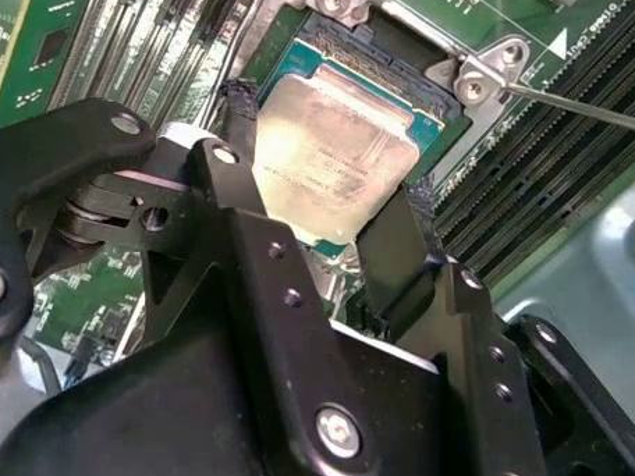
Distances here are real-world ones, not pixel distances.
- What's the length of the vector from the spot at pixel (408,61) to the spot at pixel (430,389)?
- 9.5 cm
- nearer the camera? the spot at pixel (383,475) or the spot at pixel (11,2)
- The spot at pixel (383,475)
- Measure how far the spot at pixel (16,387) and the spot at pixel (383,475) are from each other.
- 4.6 cm
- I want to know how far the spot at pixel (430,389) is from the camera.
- 9.1 cm
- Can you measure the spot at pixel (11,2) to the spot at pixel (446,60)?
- 11.9 cm
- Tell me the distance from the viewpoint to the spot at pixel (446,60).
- 15.1 cm
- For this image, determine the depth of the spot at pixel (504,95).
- 15.7 cm
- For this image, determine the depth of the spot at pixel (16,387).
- 6.3 cm
